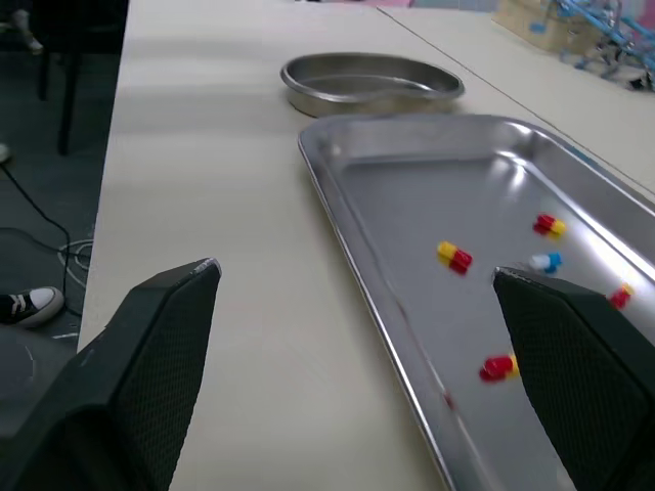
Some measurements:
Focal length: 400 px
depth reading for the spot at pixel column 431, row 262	0.223 m
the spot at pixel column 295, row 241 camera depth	0.224 m
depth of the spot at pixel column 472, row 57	0.542 m
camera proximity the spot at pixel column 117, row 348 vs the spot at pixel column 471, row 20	the spot at pixel column 117, row 348
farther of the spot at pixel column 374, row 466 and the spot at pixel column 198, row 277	the spot at pixel column 374, row 466
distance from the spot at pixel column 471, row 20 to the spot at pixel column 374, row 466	0.780 m
